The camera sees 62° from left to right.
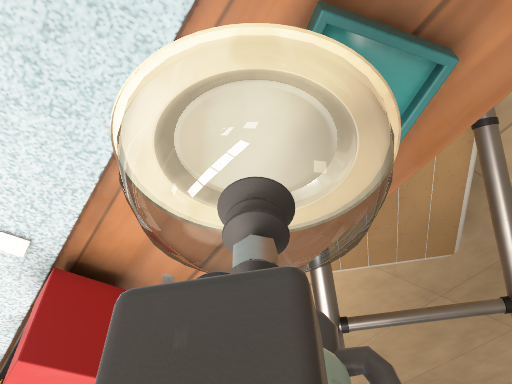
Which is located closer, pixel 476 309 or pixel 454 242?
pixel 476 309

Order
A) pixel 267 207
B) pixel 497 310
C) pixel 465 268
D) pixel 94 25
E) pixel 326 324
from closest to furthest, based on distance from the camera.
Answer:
pixel 326 324 < pixel 267 207 < pixel 94 25 < pixel 497 310 < pixel 465 268

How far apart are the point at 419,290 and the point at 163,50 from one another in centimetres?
192.9

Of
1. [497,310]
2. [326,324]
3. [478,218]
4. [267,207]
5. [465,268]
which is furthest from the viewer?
[465,268]

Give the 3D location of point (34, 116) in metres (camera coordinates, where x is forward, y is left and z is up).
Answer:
(0.332, 0.171, 0.058)

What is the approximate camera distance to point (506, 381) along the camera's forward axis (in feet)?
8.338

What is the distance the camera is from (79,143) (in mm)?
351

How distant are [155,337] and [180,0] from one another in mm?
259

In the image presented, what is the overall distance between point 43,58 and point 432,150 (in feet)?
1.034

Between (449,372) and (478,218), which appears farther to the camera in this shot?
(449,372)

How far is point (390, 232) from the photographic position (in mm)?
1376

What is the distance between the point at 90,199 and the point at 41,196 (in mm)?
42

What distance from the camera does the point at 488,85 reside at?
330 millimetres

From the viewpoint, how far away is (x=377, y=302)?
1920mm

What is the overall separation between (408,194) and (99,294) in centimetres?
102.1

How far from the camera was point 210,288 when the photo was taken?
66 millimetres

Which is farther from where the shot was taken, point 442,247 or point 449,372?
point 449,372

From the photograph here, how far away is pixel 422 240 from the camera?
1407 millimetres

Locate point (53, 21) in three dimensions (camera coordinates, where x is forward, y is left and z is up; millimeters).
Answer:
(283, 133, 112)

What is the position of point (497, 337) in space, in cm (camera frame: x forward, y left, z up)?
(216.7, -121.8, -73.4)

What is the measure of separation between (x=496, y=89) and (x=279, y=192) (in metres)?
0.281

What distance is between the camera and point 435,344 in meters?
2.204

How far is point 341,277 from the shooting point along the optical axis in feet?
5.848
